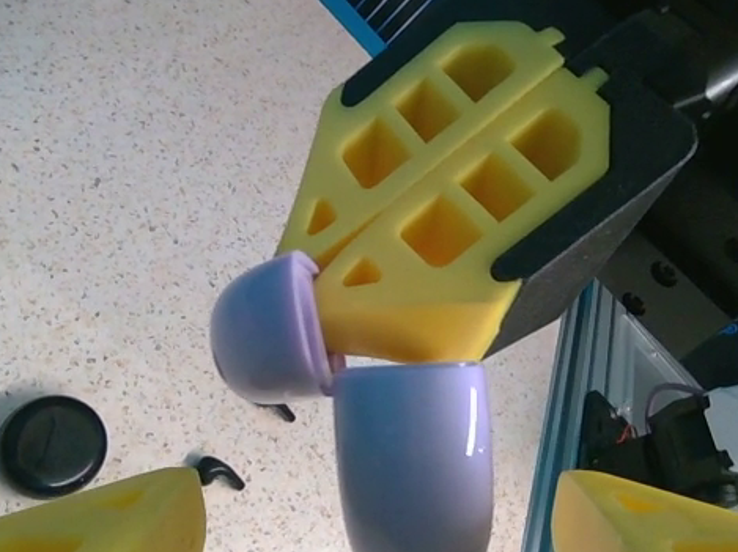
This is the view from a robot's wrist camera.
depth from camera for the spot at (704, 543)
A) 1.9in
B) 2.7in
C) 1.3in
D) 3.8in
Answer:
B) 2.7in
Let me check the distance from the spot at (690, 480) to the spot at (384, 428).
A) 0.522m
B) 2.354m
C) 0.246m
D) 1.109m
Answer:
A) 0.522m
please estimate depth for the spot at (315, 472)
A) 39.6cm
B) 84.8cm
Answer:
A) 39.6cm
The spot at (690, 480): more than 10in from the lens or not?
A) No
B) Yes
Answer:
B) Yes
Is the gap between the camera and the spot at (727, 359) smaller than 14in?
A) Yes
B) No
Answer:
B) No
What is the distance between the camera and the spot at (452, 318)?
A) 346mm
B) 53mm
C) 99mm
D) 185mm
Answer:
C) 99mm
